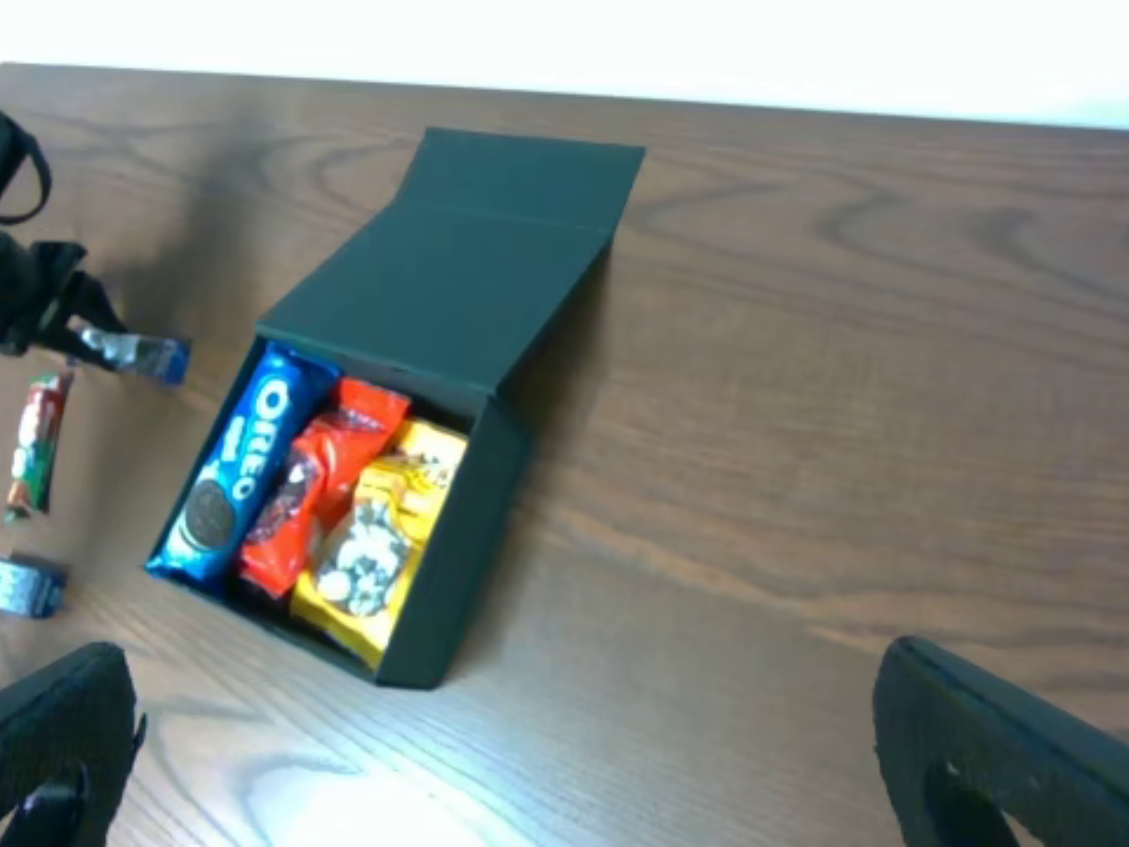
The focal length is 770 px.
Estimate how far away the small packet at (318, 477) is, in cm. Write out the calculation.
True size ≈ 15.2 cm
Opposite edges: (255, 583), (374, 386)
Size in the image = √((374 − 255)² + (583 − 386)²) = 230 px
Depth = focal length × true size / size in the image = 770 × 15.2 / 230 = 50.9 cm
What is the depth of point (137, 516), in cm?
63.0
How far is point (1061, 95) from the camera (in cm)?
47.4
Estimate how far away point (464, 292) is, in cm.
52.9
